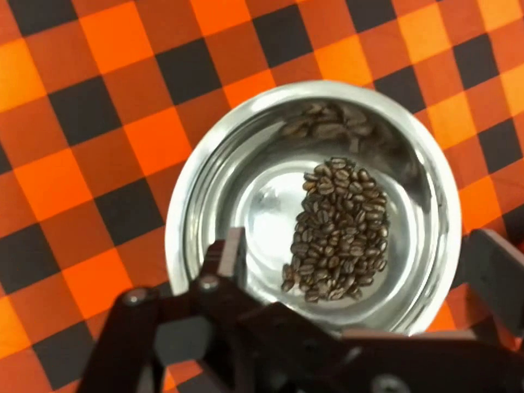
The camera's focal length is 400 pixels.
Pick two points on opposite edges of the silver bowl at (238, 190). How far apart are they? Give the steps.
Actual span: about 19.3 cm
Edge pixels: (182, 170), (460, 235)
Apparent span = sqrt((460 - 182)^2 + (235 - 170)^2) = 285 px
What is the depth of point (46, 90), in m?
0.286
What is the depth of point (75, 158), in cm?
29.3
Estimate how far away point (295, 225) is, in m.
0.329
